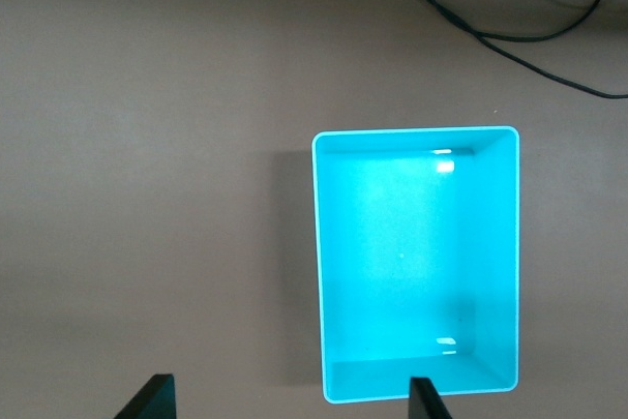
jaw tips to the turquoise bin located at column 417, row 205 forward along the tool axis: 0.407 m
the turquoise bin located at column 417, row 205 left or right of hand: right
